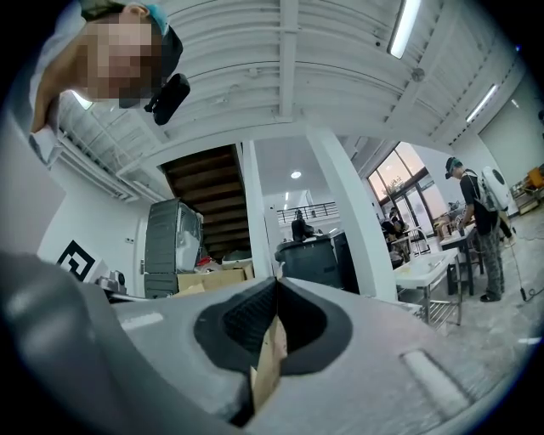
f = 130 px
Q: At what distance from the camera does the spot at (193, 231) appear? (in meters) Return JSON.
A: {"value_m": 1.44}
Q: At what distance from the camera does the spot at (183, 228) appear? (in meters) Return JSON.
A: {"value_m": 1.26}
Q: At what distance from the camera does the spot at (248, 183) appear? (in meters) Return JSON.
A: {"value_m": 1.29}
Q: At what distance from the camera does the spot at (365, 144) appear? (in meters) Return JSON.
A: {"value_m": 5.14}
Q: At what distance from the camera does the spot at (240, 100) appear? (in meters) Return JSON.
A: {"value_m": 1.22}
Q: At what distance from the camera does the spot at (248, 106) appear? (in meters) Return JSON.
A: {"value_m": 1.31}
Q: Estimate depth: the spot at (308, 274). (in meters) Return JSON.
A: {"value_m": 1.05}
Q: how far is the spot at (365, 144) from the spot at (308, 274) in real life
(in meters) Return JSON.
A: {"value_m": 7.08}
